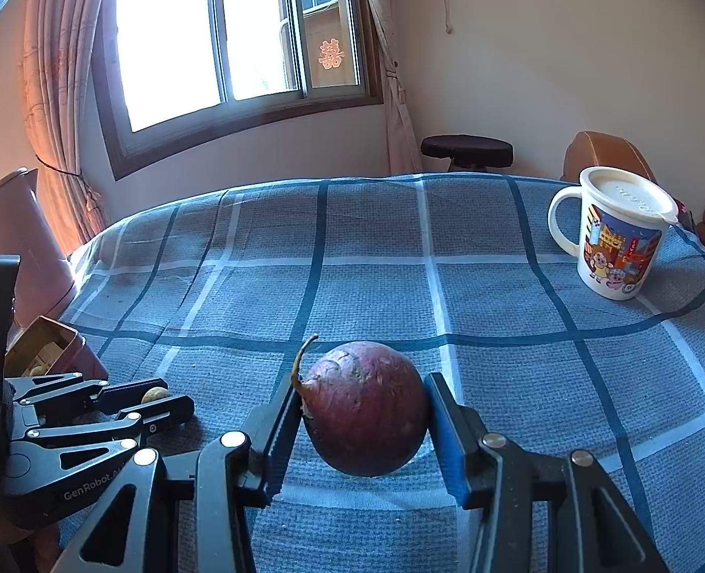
The distance from the camera to the dark stool located at 466,149 is 1.624 m.
Along the camera's viewing axis, the round purple passion fruit located at 366,406 is 0.088 m out.
The scene depth at the spot at pixel 563,464 is 0.060 m.
Comparing how far the white cartoon mug located at 615,240 and the spot at pixel 480,52 are from the camera, the nearer is the white cartoon mug located at 615,240.
The range from the camera to the spot at pixel 238,108 is 1.234 m.
